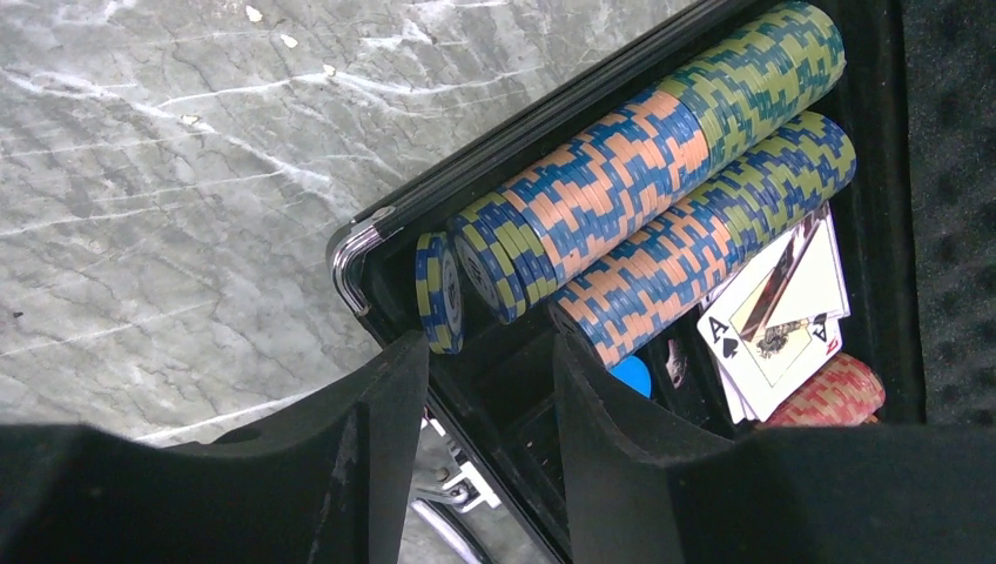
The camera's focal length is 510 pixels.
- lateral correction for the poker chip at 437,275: left
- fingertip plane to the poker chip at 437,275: 0.016 metres
